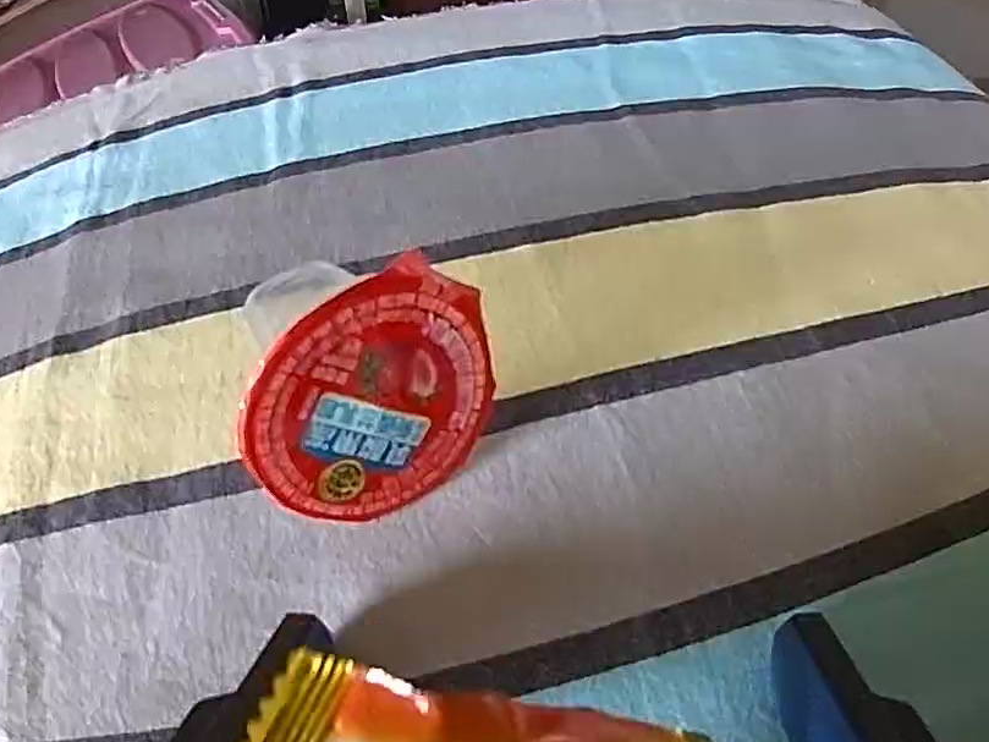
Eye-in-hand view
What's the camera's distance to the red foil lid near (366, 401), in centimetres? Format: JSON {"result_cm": 11.7}
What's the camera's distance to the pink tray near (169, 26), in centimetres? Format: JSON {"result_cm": 70.1}
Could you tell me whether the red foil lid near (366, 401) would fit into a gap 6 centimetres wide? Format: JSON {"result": true}
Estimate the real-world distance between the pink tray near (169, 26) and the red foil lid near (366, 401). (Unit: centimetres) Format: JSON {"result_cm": 85.0}
